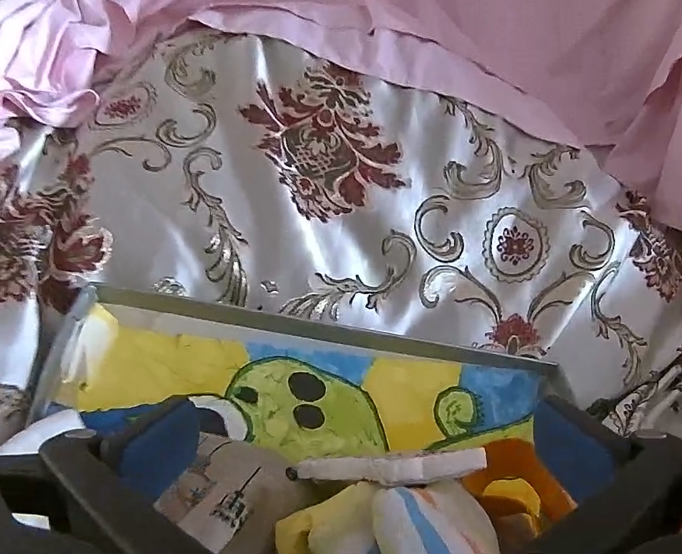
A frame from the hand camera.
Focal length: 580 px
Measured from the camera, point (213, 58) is 54.6 centimetres away.
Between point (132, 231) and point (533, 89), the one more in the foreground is point (132, 231).
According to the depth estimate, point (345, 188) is 49.1 centimetres from the camera.
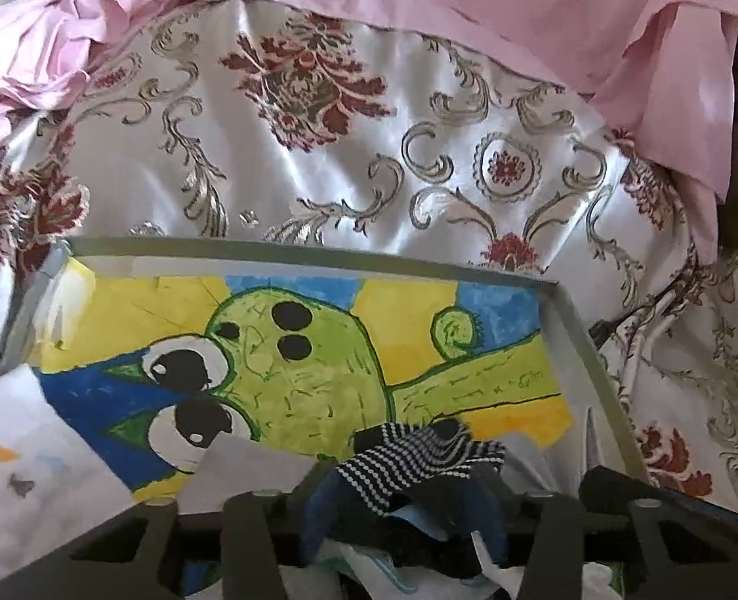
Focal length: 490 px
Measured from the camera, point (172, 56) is 40.5 centimetres away.
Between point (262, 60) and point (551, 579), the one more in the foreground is point (551, 579).
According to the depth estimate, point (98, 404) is 23.1 centimetres from the camera.
